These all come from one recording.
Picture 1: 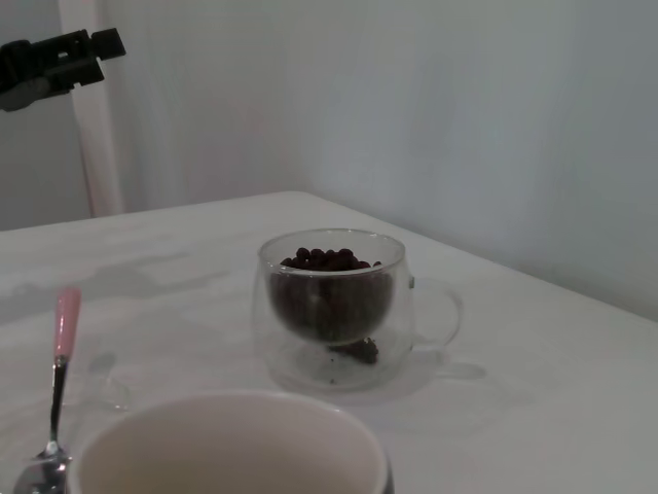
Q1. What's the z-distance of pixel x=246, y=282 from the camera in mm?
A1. 515

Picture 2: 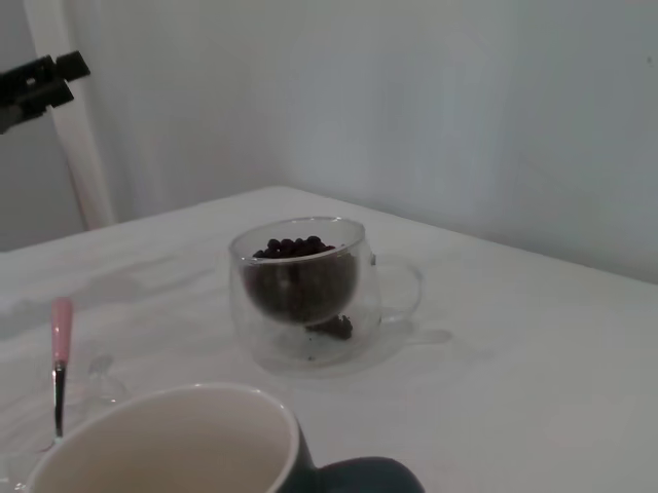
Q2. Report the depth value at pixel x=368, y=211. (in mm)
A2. 673

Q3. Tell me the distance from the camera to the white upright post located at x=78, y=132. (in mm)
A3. 1285

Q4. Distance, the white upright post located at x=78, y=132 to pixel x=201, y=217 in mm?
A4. 689

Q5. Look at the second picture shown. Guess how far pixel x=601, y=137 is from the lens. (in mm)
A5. 445

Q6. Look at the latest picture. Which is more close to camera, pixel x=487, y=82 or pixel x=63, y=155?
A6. pixel x=487, y=82

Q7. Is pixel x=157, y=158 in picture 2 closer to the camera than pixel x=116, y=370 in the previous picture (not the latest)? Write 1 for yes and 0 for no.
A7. 0

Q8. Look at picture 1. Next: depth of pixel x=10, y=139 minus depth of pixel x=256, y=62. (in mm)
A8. 435

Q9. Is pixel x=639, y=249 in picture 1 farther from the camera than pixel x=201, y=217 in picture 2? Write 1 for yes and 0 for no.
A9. 0

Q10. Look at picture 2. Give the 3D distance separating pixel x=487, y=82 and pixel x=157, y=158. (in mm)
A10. 713

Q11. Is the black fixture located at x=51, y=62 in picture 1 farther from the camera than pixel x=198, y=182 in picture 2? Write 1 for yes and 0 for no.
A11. 0

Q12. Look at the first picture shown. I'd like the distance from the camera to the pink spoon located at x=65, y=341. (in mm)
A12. 370

